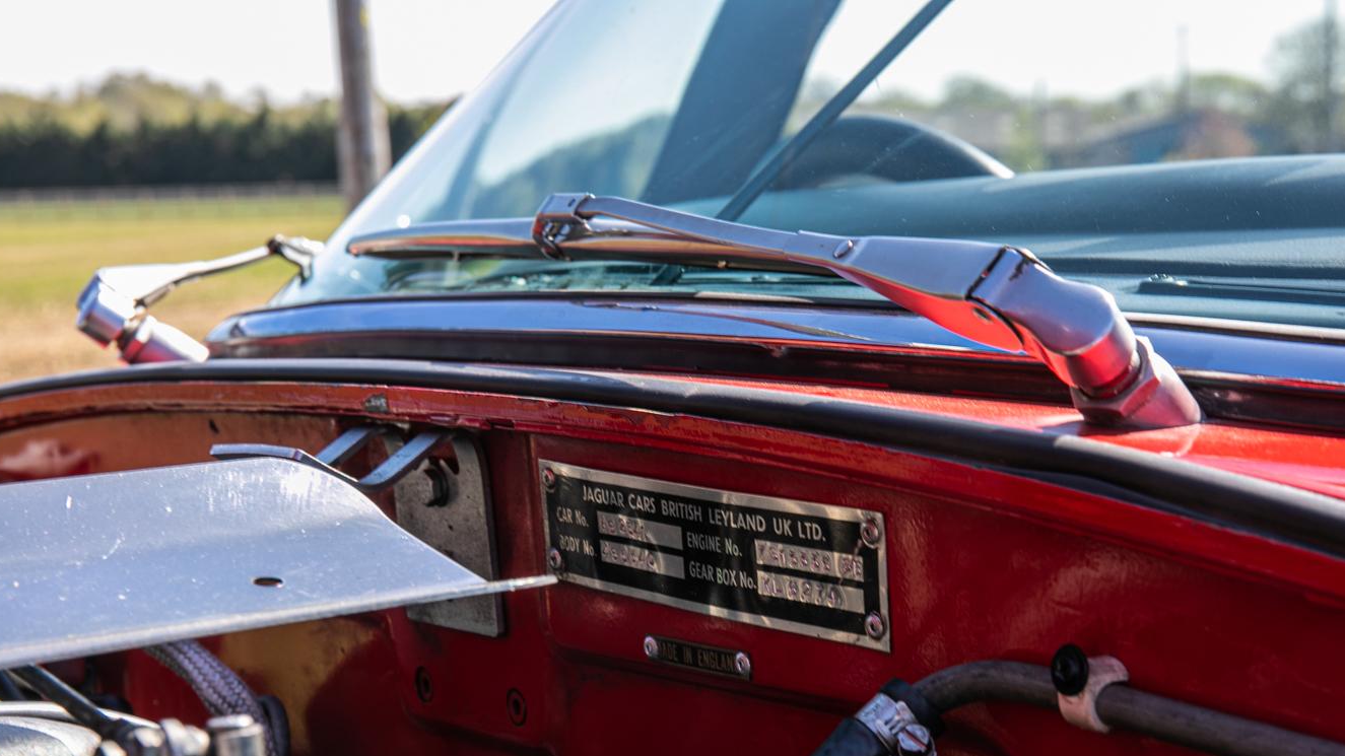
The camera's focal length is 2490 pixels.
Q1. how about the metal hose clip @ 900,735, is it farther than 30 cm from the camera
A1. yes

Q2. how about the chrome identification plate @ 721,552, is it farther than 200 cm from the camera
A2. no

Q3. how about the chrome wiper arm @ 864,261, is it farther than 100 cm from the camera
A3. no

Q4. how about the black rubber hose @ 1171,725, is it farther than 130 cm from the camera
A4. no

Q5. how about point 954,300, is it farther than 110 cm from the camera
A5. no

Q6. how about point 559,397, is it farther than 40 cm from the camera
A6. yes

